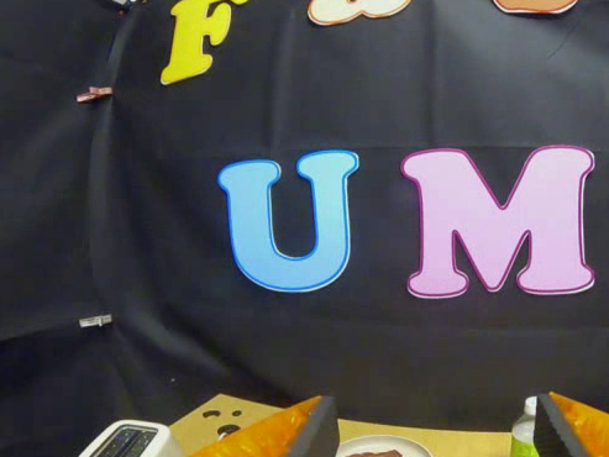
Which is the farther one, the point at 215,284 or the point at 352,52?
the point at 215,284

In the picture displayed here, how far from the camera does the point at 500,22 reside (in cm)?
66.0

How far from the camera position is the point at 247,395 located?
3.254ft

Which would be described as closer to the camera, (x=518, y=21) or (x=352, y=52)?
(x=518, y=21)

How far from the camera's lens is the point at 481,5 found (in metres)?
0.676

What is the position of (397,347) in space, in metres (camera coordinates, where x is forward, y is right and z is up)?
(0.780, 0.179, -0.280)

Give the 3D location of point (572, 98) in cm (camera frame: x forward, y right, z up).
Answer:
(60.4, 48.0, 29.7)

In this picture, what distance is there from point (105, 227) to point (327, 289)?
0.736 m

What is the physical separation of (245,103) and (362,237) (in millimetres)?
461

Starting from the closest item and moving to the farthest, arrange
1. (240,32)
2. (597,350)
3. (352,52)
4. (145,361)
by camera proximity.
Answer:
(597,350), (352,52), (240,32), (145,361)

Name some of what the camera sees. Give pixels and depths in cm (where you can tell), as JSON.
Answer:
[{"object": "white toaster", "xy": [121, 452]}, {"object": "white plate", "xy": [402, 455], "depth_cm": 63.1}, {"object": "small green bottle", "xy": [525, 452]}]

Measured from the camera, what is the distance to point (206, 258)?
0.984m

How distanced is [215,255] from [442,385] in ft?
2.025

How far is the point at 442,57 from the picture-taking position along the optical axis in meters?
0.715

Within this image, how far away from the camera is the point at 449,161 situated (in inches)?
27.88

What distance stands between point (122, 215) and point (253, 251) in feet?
1.630

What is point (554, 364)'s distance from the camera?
0.635m

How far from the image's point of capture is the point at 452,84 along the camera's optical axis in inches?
27.89
